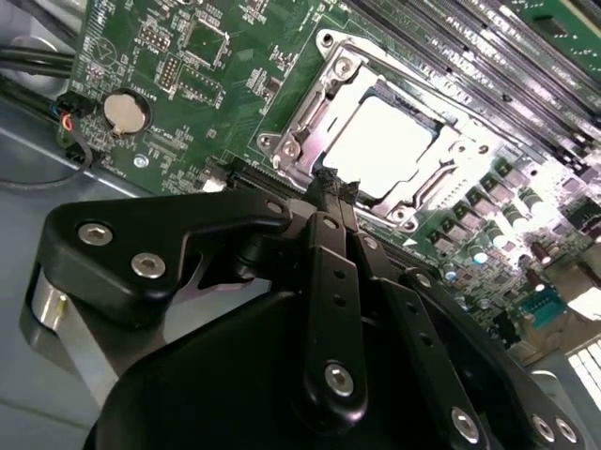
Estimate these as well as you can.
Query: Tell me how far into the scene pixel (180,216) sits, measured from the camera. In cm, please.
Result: 9.0 centimeters
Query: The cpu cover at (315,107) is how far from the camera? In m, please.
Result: 0.172 meters
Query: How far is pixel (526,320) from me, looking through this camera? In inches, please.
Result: 9.6 inches
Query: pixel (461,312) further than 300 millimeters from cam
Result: No
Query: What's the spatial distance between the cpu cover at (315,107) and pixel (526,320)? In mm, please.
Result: 199 millimeters
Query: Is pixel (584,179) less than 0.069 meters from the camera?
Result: No
